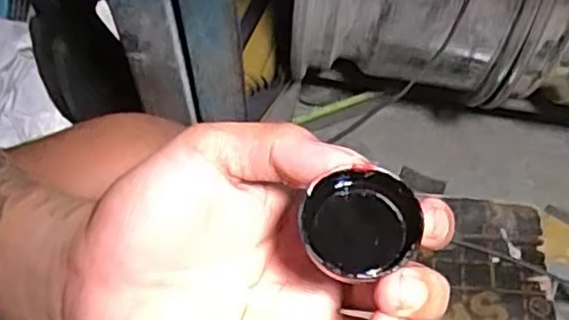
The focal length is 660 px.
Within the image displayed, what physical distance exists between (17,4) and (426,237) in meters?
0.802

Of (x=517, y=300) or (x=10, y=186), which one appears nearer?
(x=10, y=186)

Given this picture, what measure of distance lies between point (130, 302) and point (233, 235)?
4.4 cm

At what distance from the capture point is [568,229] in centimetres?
96.3

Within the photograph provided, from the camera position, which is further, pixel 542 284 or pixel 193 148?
pixel 542 284

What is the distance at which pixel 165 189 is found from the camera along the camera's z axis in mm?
235

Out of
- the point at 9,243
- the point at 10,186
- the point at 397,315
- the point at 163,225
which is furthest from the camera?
the point at 10,186

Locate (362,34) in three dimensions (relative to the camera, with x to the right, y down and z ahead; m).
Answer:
(0.085, -0.137, 0.726)

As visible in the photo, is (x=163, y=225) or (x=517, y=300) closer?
(x=163, y=225)

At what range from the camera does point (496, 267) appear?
0.738m

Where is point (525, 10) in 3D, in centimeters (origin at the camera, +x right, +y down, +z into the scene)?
(23.6, -14.6, 65.1)

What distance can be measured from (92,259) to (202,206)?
0.045 meters

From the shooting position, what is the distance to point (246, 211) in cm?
24.7

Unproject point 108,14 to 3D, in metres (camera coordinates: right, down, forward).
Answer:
(-0.135, -0.112, 0.505)

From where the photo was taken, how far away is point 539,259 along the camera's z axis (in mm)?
760

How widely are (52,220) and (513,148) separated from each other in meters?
0.886

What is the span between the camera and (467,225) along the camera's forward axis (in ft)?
2.582

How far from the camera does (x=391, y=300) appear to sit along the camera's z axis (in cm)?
20.2

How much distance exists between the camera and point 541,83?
777mm

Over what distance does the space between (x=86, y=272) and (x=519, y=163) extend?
90.3cm

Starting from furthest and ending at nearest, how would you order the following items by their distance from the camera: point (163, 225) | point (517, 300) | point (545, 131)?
point (545, 131) → point (517, 300) → point (163, 225)

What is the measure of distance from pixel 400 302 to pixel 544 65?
1.975 feet

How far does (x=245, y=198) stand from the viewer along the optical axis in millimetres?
246
